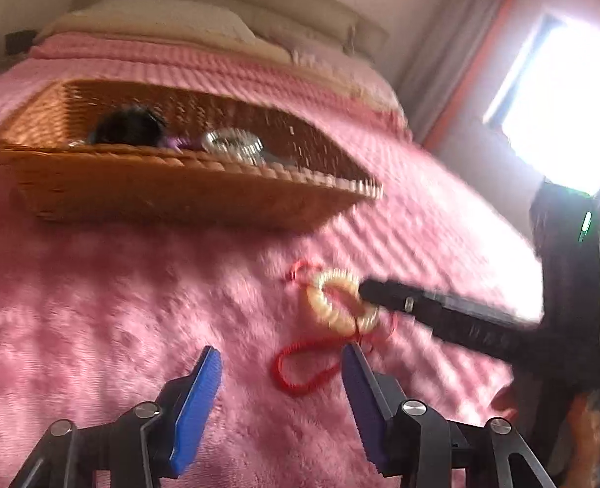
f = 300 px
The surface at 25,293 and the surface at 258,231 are 17 centimetres apart.
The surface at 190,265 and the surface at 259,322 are 5 centimetres apart.
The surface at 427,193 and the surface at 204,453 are 63 centimetres apart.
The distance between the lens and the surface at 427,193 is 61 centimetres.
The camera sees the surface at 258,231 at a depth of 23 centimetres.
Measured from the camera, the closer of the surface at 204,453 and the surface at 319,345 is the surface at 204,453.
